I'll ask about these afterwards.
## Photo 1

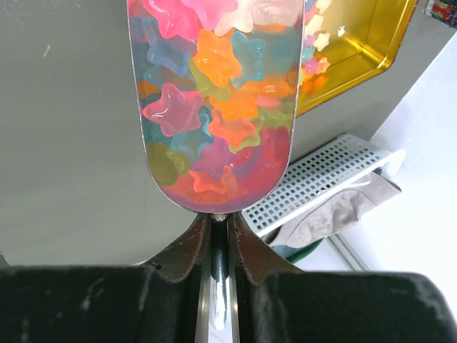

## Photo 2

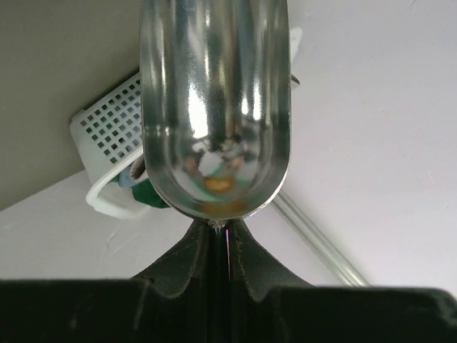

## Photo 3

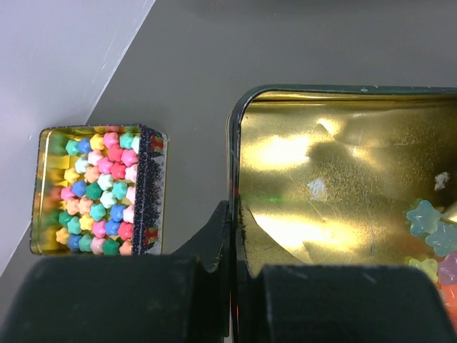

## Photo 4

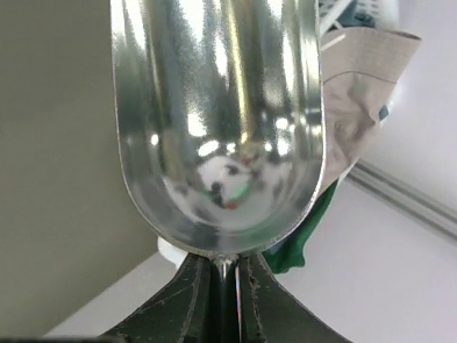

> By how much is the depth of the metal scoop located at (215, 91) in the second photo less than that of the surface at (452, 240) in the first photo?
44cm
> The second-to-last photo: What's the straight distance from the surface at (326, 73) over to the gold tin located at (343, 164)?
17cm
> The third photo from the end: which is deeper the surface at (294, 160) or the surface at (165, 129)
the surface at (294, 160)
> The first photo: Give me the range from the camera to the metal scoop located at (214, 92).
10cm
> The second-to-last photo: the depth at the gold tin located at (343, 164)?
18cm
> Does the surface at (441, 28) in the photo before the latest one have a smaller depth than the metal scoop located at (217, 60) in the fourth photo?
no
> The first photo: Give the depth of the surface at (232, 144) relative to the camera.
11cm
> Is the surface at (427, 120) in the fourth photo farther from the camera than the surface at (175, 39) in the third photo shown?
yes
